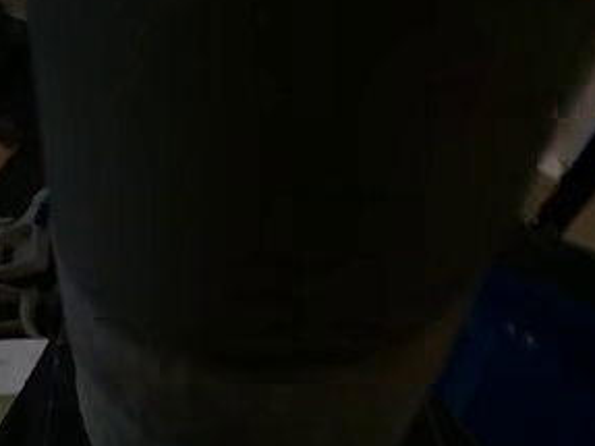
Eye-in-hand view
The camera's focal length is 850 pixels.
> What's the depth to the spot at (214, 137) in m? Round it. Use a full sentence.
From where the picture was taken, the spot at (214, 137) is about 0.05 m away.
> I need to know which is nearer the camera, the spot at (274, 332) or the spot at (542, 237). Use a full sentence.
For the spot at (274, 332) versus the spot at (542, 237), closer to the camera is the spot at (274, 332).
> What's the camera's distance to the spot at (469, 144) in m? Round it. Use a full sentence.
In this image, the depth of the spot at (469, 144) is roughly 0.05 m.
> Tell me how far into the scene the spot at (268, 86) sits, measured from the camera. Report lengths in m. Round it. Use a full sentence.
In camera coordinates, the spot at (268, 86) has a depth of 0.04 m.
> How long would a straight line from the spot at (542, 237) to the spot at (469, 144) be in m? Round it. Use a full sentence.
Going straight from the spot at (542, 237) to the spot at (469, 144) covers 0.85 m.
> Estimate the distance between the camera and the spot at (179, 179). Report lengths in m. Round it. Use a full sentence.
In this image, the depth of the spot at (179, 179) is roughly 0.05 m.
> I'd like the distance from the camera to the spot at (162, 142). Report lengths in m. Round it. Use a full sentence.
Along the camera's viewing axis, the spot at (162, 142) is 0.05 m out.
